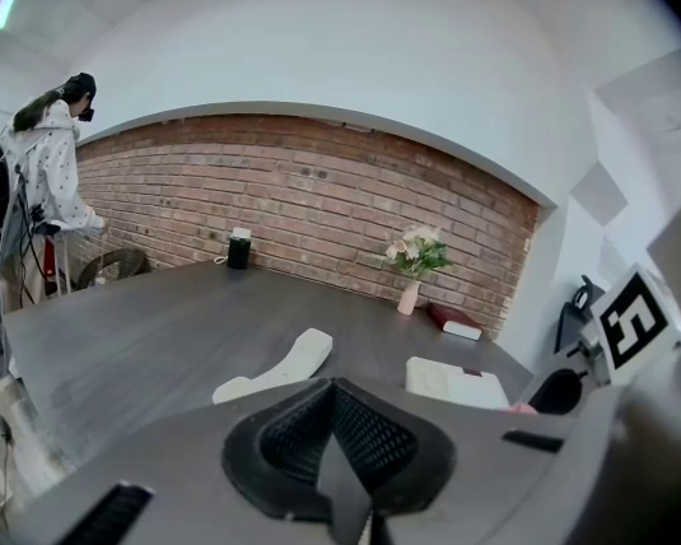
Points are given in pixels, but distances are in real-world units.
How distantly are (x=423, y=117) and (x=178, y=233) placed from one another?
3.975ft

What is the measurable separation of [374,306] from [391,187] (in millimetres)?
484

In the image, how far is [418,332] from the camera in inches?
21.34

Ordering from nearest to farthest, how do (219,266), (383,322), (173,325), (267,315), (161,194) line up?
(173,325) < (267,315) < (383,322) < (219,266) < (161,194)

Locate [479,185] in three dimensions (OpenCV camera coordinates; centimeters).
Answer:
(62.5, -39.5, 72.6)

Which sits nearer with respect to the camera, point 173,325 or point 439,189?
point 173,325

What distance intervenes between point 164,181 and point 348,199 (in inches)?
39.25

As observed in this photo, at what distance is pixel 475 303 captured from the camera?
0.813 meters

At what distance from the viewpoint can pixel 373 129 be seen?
70.2 centimetres

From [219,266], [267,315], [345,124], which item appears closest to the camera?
[267,315]

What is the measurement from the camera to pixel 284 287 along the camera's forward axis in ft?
2.092

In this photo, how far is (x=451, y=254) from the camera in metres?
0.783

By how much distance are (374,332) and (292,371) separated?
284 millimetres

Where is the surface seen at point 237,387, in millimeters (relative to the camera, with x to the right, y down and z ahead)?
(-101, 114, 155)

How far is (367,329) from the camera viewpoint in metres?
0.486

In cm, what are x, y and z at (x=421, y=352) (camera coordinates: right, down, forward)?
(20.1, 19.3, 43.0)

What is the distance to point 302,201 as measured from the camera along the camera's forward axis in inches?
30.17

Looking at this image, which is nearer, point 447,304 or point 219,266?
point 219,266

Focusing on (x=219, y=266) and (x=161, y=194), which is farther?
(x=161, y=194)

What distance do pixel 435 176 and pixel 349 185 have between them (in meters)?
0.372

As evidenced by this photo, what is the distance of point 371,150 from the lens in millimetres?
722

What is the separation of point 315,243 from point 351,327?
0.437 meters

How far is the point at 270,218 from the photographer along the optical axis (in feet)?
2.559
